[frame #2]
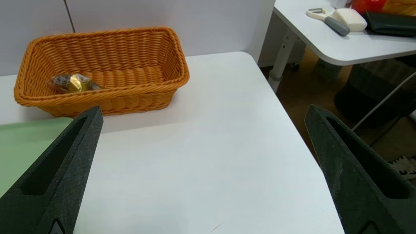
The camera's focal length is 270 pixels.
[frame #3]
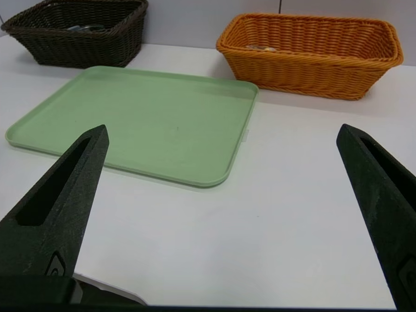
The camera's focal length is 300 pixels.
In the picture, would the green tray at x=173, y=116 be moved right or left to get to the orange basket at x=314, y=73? right
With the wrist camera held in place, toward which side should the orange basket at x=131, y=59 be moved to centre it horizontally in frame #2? right
